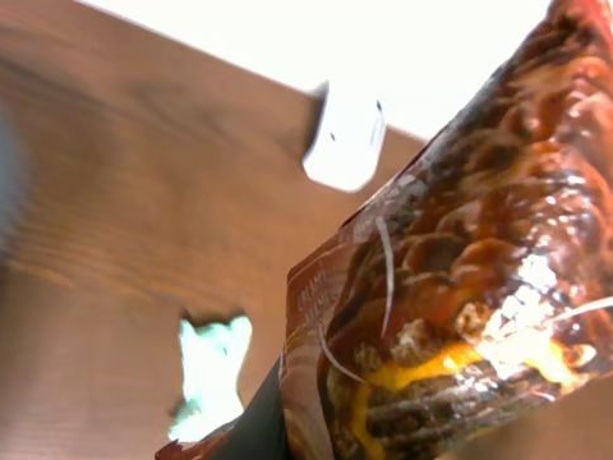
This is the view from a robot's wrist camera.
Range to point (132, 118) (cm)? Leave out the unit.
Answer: 51.1
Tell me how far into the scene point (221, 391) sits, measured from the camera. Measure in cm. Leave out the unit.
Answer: 44.4
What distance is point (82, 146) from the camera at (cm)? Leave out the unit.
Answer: 47.7
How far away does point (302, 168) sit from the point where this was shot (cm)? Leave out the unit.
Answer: 59.9
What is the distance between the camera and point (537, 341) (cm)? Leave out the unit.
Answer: 5.8
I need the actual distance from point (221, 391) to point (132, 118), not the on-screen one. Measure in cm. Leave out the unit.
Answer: 33.9
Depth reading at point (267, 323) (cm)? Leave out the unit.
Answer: 51.2
